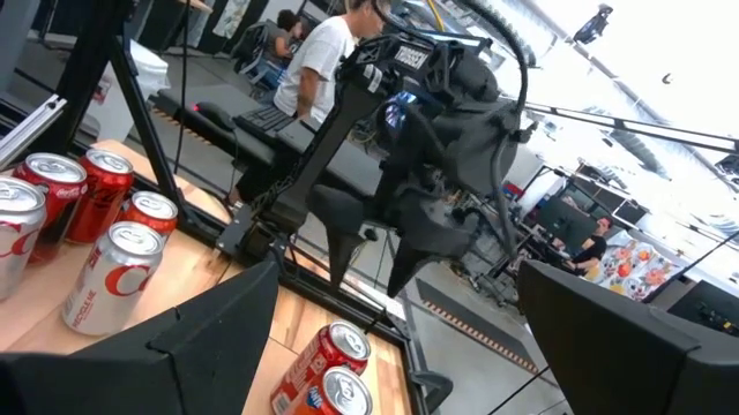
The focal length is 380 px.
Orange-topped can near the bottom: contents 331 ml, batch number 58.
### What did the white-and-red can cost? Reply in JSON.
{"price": null, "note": "can't tell from the photo"}

### The spot at (119, 112) is how far from the camera in feet?
roughly 7.0 feet

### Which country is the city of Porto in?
Portugal

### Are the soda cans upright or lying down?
The soda cans are standing upright.

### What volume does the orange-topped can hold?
331 ml

### By how much does the camera's distance to the spot at (468, 360) exceed its distance to the spot at (269, 140) in feet?
roughly 5.6 feet

### camera to the spot at (341, 291) distance pls
Answer in feet.
roughly 2.6 feet

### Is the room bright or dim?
Brightly lit

### From where this photo was taken, how far away is the spot at (303, 314) in feet?
roughly 2.2 feet

